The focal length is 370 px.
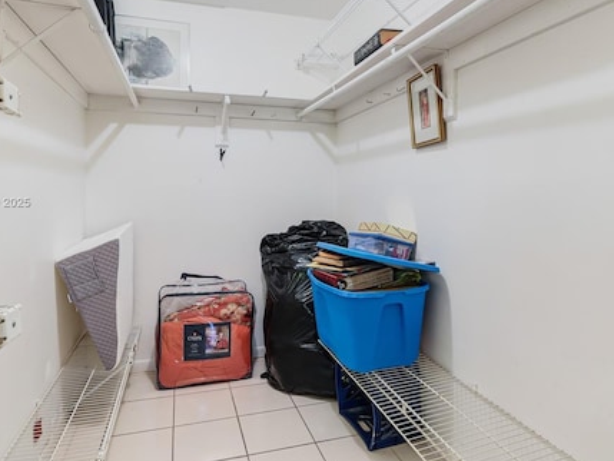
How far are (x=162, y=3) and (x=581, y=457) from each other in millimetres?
2966

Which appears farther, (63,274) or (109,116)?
(109,116)

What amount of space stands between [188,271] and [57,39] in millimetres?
1530

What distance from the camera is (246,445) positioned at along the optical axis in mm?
1790

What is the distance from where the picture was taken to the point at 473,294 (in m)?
1.52

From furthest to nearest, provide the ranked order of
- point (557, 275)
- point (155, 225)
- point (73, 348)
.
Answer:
point (155, 225) > point (73, 348) > point (557, 275)

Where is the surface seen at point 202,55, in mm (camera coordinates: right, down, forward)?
(-698, -1178, 2407)

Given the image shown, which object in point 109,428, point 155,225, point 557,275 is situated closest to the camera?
point 557,275

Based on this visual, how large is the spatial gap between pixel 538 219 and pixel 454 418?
0.93 metres

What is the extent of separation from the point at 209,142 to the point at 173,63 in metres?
0.55

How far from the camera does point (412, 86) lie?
1.77 m

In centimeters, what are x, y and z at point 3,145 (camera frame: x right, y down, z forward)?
(-103, -29, 125)

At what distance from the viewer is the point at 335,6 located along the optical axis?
7.88ft

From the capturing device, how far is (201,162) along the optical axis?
252cm

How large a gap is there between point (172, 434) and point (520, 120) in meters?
2.02

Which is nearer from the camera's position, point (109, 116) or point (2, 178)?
point (2, 178)

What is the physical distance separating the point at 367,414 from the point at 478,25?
72.7 inches

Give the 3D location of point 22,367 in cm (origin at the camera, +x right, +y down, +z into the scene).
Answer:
(-103, 49, 139)

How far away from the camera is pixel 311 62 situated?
8.51 feet

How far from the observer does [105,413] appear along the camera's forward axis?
183 cm

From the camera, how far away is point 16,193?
1345mm

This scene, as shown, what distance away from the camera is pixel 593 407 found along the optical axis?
3.63ft

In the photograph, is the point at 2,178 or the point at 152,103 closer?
the point at 2,178
